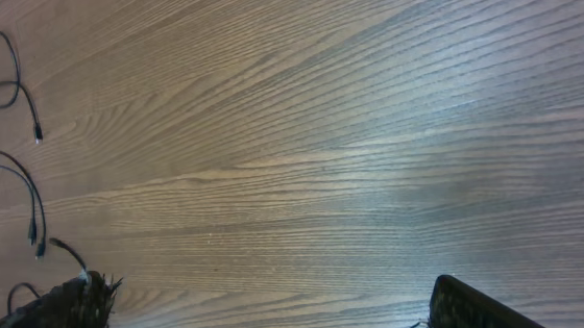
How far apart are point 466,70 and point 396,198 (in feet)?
0.442

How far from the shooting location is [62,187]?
1.847 feet

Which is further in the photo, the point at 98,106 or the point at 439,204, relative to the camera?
the point at 98,106

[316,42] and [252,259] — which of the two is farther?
[252,259]

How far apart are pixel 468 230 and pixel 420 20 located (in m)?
0.203

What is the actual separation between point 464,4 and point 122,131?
0.457 metres

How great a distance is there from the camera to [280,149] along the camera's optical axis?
0.394 meters

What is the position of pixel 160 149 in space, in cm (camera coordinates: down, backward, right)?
(-2.0, -46.6, -18.6)

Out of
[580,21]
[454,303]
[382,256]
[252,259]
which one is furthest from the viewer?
[252,259]

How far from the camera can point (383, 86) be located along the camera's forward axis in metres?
0.343

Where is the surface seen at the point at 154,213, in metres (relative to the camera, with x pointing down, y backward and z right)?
(0.073, -0.480, -0.200)

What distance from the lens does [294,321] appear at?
405 millimetres

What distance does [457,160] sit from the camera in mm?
323

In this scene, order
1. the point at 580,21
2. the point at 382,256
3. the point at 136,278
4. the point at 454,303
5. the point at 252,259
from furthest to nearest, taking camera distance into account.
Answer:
the point at 136,278 > the point at 252,259 > the point at 382,256 > the point at 580,21 > the point at 454,303

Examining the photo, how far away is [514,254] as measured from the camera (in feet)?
1.019

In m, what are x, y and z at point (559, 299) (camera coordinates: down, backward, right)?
(0.117, -0.301, 0.230)

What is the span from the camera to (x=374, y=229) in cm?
35.8

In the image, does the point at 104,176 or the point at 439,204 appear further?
the point at 104,176

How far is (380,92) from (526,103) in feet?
0.403

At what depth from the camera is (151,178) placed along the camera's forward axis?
0.477 m

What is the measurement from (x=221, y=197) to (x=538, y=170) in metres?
0.332

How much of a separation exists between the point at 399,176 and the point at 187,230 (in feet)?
0.948

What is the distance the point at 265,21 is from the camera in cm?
38.7
